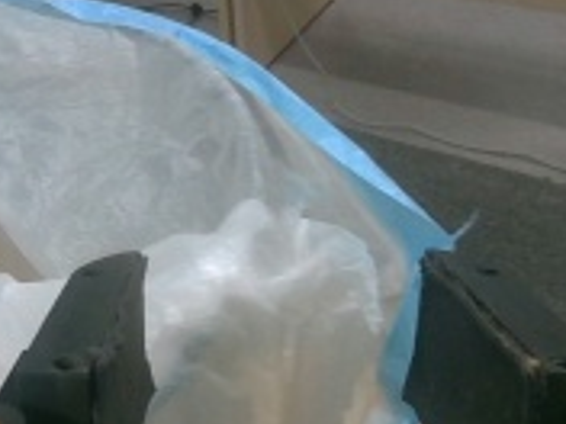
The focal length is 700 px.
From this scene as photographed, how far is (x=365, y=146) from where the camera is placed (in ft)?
5.332

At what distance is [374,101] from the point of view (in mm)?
1759

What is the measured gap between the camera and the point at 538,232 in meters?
1.406

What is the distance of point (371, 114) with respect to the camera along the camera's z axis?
5.642 feet

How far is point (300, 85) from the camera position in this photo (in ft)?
5.970

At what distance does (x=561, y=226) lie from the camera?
4.662 feet

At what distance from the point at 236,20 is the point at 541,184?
0.782 meters

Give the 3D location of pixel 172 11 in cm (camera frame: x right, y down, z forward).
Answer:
(-33.6, -59.8, 210.3)

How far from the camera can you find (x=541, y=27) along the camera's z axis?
201.7 centimetres

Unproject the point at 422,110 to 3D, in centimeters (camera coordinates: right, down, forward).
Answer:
(32.8, -23.9, 172.5)

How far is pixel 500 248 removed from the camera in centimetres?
137.7

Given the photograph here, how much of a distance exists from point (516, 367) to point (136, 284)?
0.163ft

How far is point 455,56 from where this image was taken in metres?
1.915

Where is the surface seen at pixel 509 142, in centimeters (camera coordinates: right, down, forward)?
(50.1, -15.1, 162.7)
